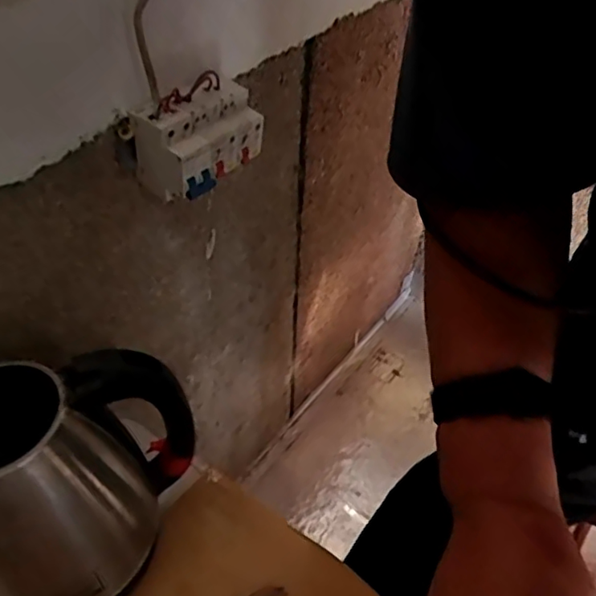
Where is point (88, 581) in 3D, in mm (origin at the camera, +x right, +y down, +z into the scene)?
(-163, 221, 443)

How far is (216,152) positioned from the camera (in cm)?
50.3

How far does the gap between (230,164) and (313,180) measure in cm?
30.8

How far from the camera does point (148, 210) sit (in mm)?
568

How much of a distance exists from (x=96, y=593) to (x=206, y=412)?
0.45 m

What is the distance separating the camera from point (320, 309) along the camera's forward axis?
1079mm

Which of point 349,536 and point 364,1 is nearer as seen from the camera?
point 364,1

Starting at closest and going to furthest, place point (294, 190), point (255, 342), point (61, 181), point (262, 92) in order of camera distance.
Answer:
point (61, 181) < point (262, 92) < point (294, 190) < point (255, 342)

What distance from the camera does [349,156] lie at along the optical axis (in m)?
0.87

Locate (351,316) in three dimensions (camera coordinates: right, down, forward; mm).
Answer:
(115, 41, 1223)

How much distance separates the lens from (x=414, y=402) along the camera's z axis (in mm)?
1289

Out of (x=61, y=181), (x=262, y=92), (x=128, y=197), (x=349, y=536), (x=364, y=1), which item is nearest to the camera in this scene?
(x=61, y=181)

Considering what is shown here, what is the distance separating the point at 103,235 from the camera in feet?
1.76

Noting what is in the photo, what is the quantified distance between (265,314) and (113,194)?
1.329 feet

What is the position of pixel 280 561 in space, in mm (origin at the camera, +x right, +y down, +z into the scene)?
(-16, 245, 528)

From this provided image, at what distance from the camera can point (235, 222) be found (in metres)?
0.71

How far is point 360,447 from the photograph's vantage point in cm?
123.1

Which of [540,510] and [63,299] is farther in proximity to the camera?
[63,299]

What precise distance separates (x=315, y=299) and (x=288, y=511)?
0.46 m

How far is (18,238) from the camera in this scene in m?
0.47

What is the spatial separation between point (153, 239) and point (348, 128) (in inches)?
14.56

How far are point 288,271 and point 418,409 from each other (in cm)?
55.0
